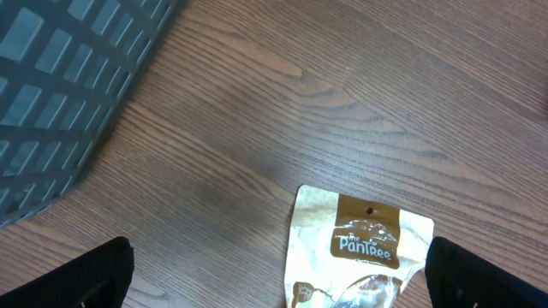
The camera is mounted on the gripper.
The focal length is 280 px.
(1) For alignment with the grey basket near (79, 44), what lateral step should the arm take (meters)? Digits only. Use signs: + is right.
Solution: -0.121
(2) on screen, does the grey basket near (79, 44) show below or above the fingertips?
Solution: above
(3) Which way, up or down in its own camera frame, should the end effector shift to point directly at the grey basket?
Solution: up
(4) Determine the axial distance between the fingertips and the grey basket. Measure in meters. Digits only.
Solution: 0.113
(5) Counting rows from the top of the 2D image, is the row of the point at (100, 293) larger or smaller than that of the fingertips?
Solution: larger
